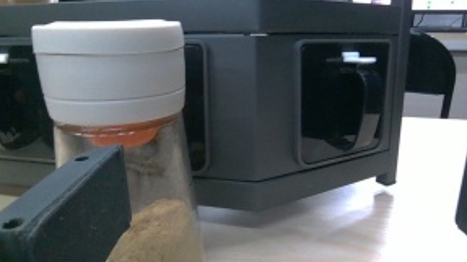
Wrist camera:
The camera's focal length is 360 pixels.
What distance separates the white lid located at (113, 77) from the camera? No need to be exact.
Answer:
13 centimeters
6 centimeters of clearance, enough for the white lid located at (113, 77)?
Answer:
Yes
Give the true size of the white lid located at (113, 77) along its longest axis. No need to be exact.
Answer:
5 centimeters
